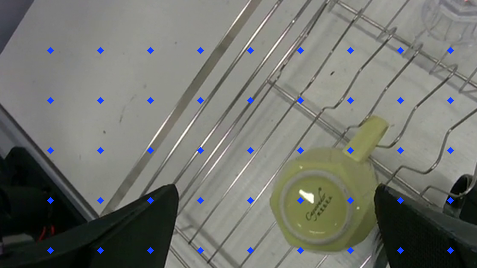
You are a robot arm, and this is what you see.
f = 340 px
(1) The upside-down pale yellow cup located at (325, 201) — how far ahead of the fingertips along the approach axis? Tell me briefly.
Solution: 1.1 in forward.
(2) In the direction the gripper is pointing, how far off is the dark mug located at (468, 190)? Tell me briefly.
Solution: Approximately 1.7 in.
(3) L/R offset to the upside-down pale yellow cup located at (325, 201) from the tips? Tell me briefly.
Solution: 1.3 in to the right or so.
